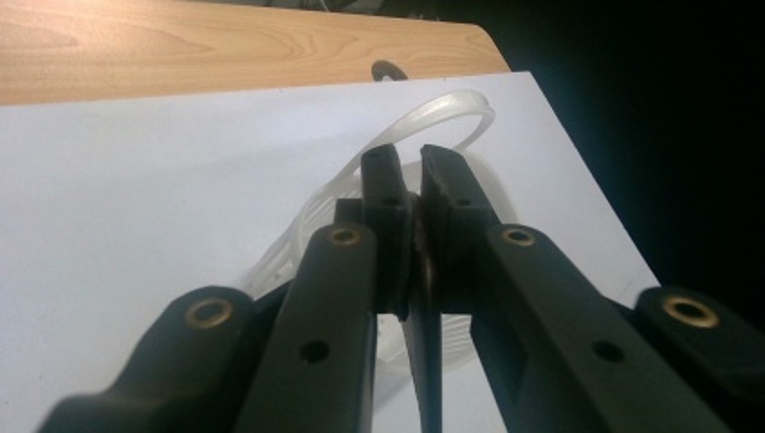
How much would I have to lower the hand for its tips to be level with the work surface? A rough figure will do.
Roughly 15 centimetres.
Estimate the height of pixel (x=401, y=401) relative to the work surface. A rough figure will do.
Roughly 0 centimetres.
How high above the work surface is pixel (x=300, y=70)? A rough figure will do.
Roughly 0 centimetres.
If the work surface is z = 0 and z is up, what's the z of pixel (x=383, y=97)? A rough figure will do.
Roughly 2 centimetres.
